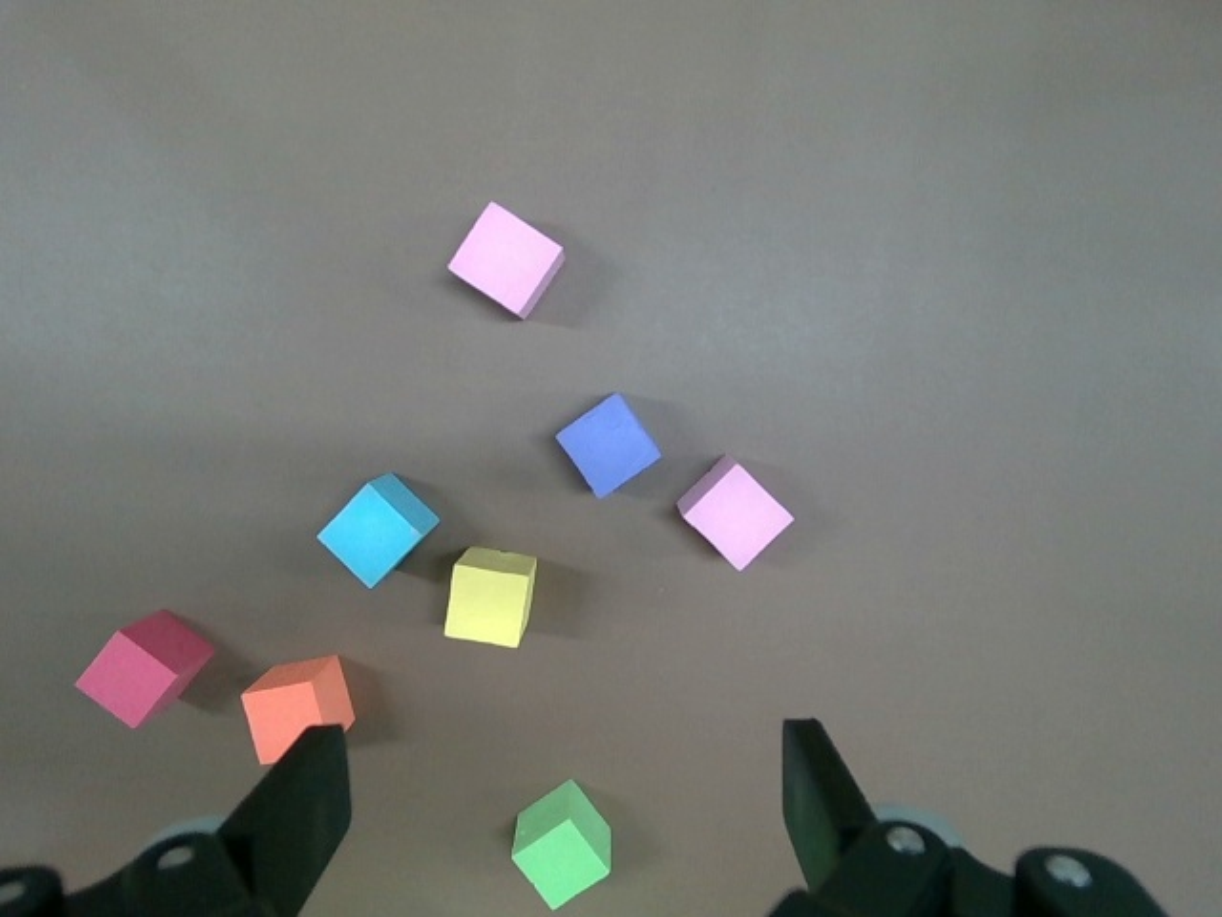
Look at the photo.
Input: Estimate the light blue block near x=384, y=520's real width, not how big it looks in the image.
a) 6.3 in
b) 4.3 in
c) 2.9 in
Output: c)
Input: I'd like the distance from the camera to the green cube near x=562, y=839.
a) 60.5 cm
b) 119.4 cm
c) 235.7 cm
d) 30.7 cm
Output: a)
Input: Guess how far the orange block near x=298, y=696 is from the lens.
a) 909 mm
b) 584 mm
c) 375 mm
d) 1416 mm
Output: b)
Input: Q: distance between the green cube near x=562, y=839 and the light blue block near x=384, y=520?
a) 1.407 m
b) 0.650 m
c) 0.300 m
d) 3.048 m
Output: c)
